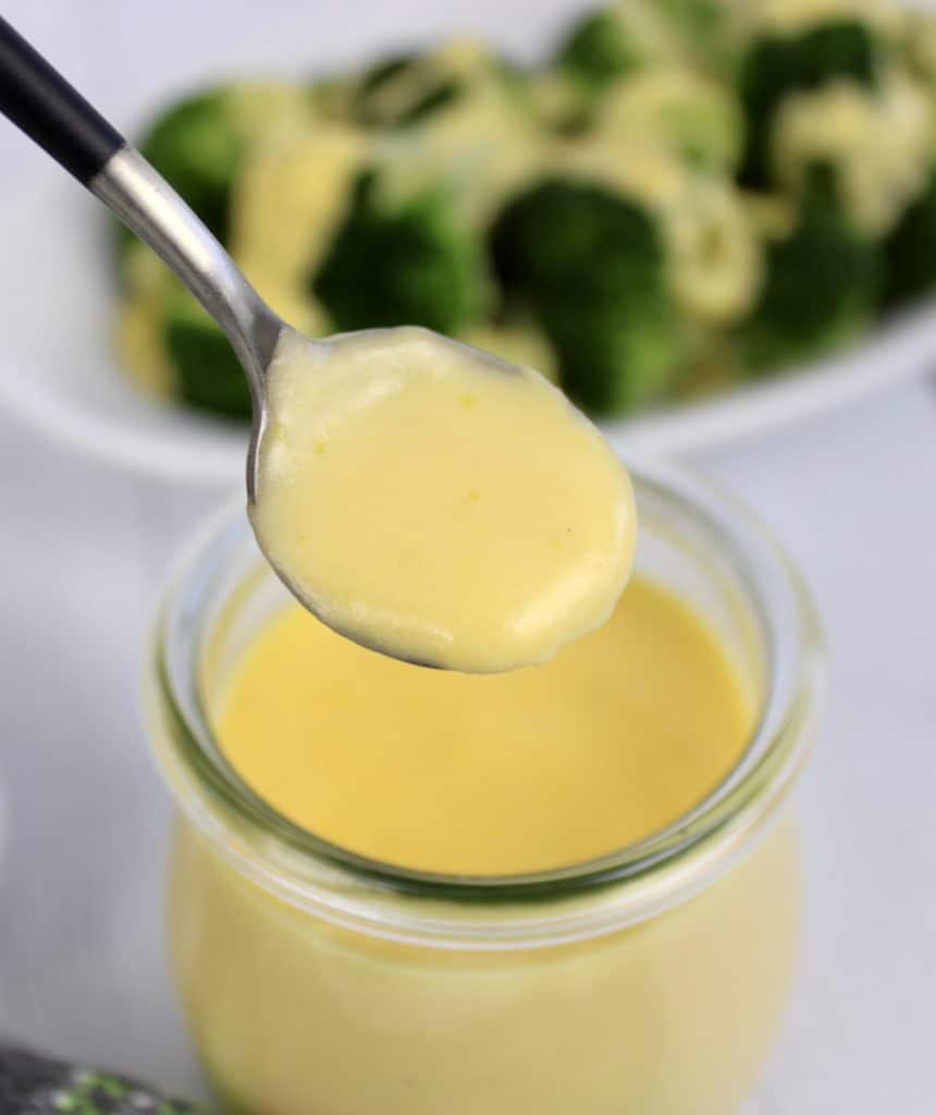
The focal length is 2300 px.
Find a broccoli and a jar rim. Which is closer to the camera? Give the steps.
Broccoli: pixel (593, 289), depth ≈ 41.3 cm
Jar rim: pixel (528, 891), depth ≈ 22.7 cm
Compare the depths: 22.7 < 41.3
Answer: jar rim
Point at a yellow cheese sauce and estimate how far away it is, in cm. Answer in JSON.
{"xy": [489, 739], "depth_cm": 27.4}
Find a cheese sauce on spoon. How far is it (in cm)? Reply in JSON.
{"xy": [438, 501], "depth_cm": 23.7}
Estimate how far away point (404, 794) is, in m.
0.264
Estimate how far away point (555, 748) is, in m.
0.271
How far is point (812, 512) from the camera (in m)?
0.383
